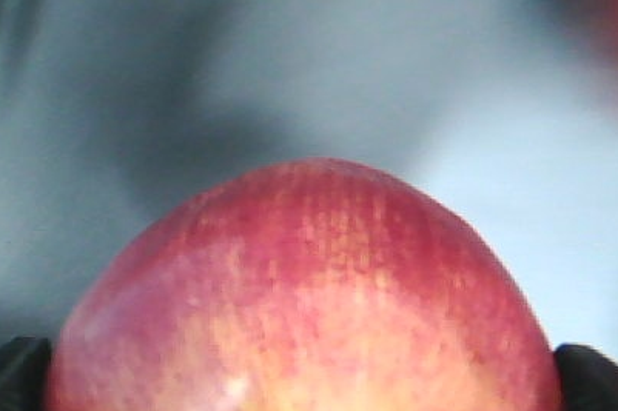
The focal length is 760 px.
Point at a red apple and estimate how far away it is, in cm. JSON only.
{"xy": [304, 385], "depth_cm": 8.9}
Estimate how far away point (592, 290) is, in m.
0.241
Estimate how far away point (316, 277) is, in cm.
9.4
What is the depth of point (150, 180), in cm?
22.0
